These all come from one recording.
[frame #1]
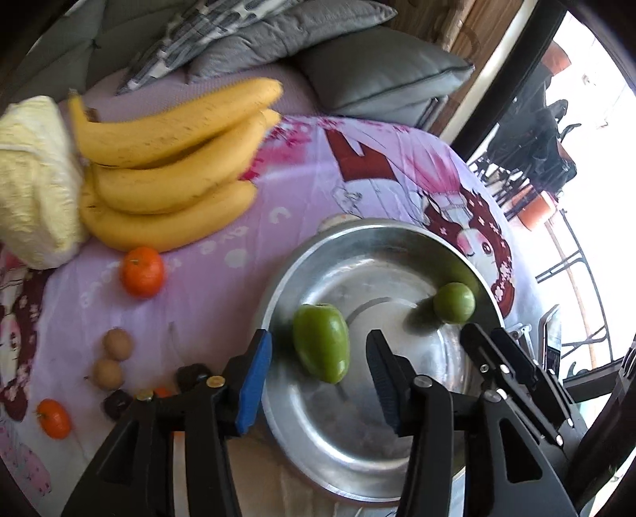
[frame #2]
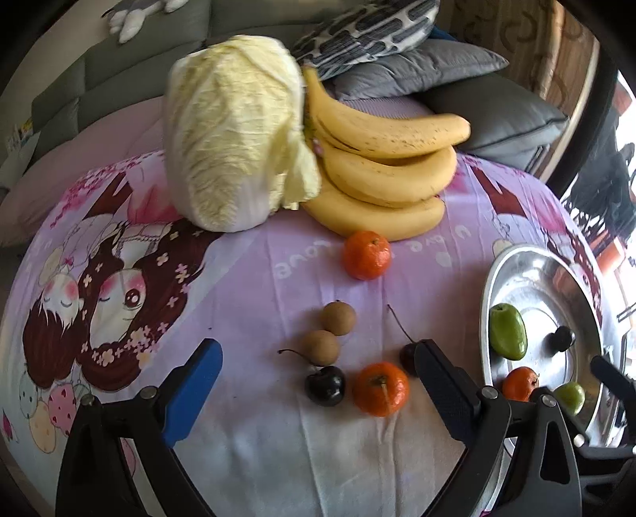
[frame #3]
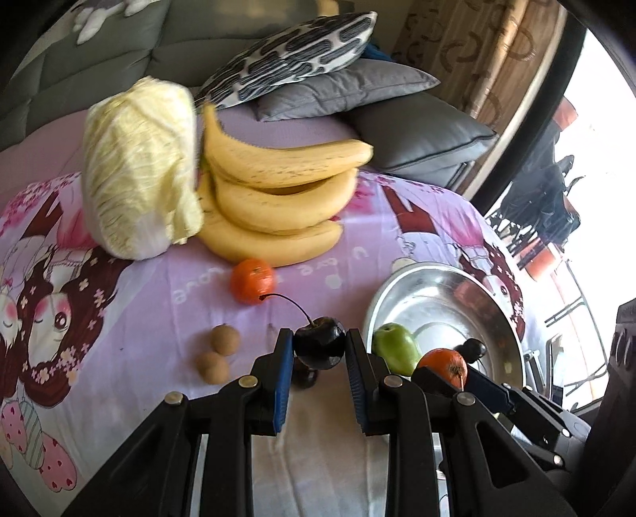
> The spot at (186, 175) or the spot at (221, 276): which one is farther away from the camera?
That would be the spot at (221, 276).
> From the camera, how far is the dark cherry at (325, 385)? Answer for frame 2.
Roughly 0.143 meters.
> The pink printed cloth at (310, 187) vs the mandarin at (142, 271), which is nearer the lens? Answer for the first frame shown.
the mandarin
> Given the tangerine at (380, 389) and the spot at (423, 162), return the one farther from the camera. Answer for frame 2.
The spot at (423, 162) is more distant.
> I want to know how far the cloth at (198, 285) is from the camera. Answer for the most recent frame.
Roughly 0.207 meters from the viewpoint.
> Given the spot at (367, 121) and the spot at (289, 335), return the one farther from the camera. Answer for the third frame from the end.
The spot at (367, 121) is further away.
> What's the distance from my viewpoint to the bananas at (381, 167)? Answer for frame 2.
Estimated at 0.187 meters.
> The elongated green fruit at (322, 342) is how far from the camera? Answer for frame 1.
Roughly 0.146 meters from the viewpoint.
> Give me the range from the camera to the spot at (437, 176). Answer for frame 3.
The depth is 0.484 meters.
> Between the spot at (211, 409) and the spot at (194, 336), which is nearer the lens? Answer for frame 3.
The spot at (211, 409) is nearer the lens.
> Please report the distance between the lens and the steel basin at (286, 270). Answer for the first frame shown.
Estimated at 0.166 meters.
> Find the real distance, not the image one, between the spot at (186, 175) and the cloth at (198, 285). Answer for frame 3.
I'd say 0.103 meters.
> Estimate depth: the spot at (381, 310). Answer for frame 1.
The spot at (381, 310) sits about 0.205 meters away.
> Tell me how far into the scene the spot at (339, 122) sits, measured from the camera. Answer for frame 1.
I'd say 0.325 meters.
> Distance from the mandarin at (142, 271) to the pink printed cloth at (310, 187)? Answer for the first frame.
approx 0.182 meters
